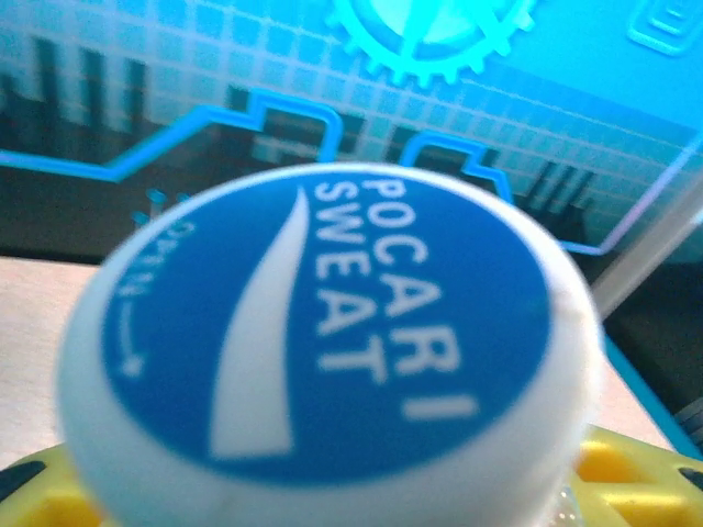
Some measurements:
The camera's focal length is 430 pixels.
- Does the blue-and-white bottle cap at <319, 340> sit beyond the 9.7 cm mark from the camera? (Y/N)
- N
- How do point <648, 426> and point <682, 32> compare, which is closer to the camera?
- point <682, 32>
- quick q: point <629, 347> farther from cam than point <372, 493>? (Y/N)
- Y
